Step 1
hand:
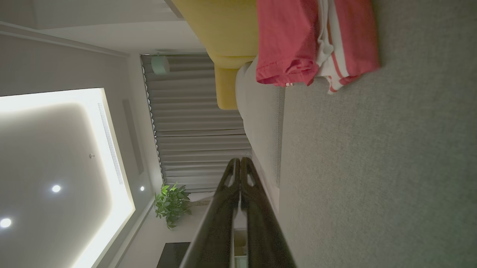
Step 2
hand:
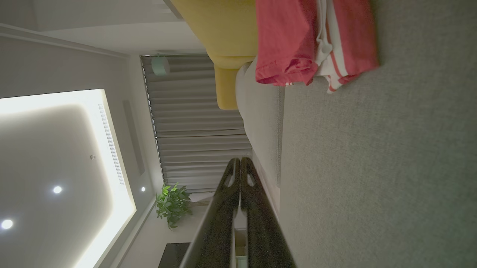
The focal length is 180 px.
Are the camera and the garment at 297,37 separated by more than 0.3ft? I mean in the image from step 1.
Yes
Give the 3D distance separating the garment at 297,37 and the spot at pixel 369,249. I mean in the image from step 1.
Straight line: 0.6ft.
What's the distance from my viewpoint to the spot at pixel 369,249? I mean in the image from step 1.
Somewhere near 0.5ft.
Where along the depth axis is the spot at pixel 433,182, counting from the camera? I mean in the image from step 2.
The camera is 0.3ft from the spot at pixel 433,182.
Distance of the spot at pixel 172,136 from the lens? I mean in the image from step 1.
12.3ft, roughly.
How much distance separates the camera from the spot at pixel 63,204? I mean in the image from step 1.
Close to 7.0ft.
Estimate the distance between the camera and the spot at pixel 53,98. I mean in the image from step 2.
Roughly 6.7ft from the viewpoint.
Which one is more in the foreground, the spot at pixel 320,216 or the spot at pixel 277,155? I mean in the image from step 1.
The spot at pixel 320,216, by the look of it.
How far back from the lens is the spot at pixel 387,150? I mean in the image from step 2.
0.4ft or so.
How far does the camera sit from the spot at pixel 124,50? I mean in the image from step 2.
Estimated at 8.8ft.
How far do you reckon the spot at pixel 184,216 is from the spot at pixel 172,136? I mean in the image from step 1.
Around 5.2ft, point to point.
